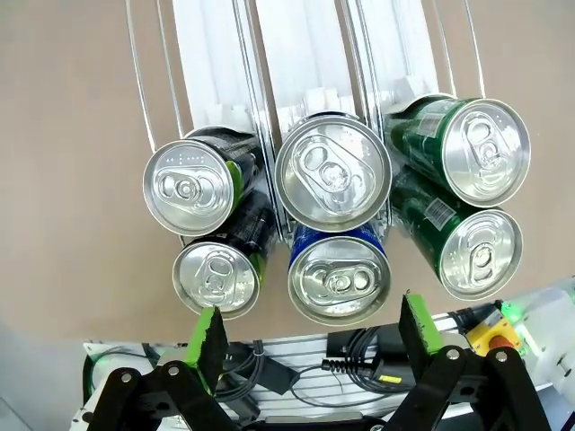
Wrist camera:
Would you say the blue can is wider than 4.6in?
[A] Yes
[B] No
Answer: [B] No
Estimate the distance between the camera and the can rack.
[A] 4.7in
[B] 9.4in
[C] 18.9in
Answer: [B] 9.4in
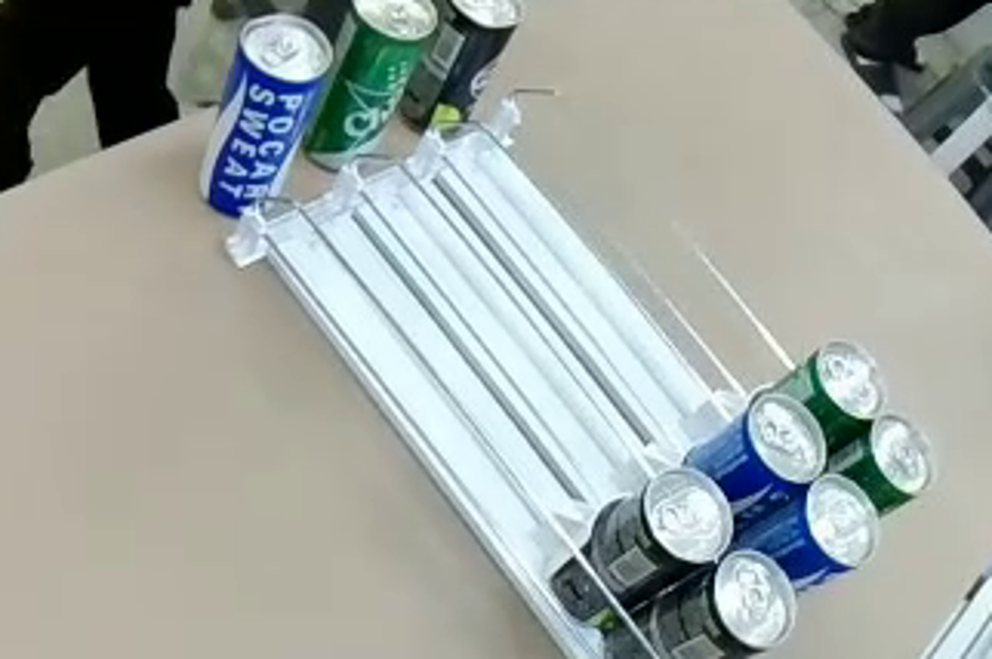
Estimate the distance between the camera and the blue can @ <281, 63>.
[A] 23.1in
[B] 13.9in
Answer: [A] 23.1in
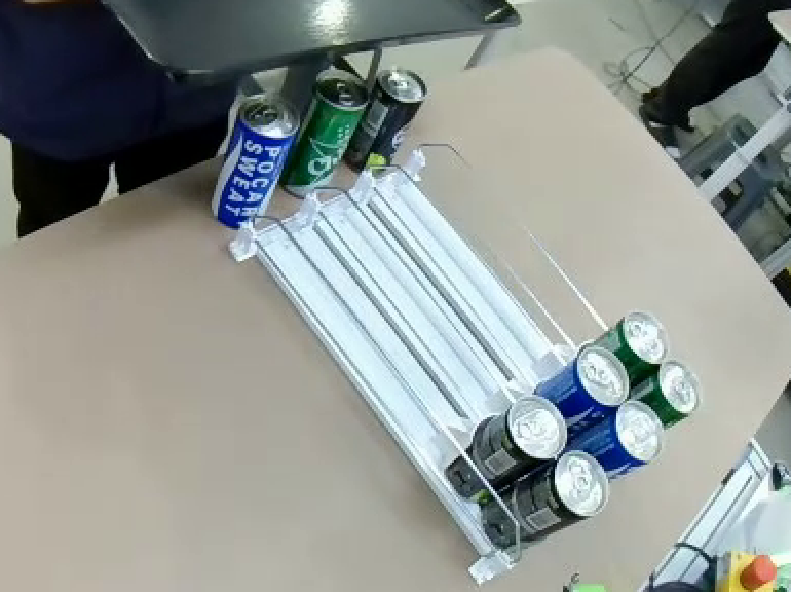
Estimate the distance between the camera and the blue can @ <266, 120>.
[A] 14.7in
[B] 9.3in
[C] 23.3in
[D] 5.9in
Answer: [C] 23.3in
